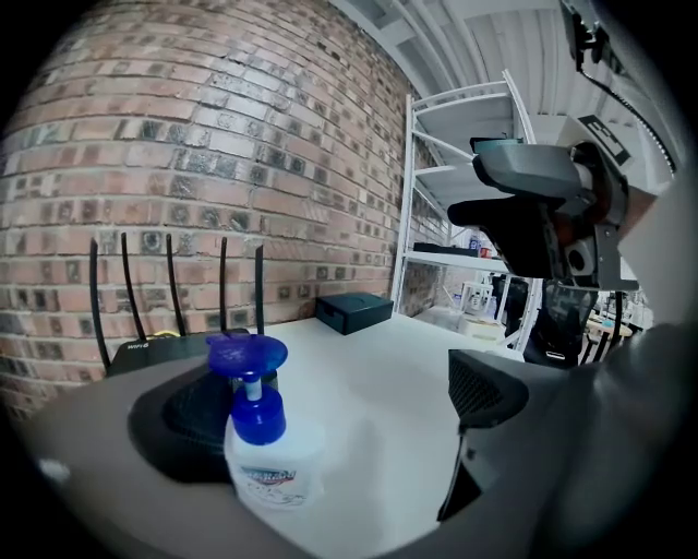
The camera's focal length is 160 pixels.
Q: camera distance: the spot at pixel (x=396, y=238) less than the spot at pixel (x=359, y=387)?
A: no
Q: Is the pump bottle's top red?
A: No, it's blue.
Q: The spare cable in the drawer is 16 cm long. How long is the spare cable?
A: The spare cable is 16 cm long.
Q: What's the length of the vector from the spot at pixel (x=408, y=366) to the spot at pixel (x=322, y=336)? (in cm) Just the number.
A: 22.0
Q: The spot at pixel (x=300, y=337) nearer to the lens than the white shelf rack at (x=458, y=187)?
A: yes
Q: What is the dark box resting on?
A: The dark box is resting on the white table.
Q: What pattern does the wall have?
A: The wall has a brick pattern in mixed reddish, grey and dark tones.
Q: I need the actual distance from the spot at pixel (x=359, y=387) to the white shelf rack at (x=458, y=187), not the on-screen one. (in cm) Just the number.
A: 104.3
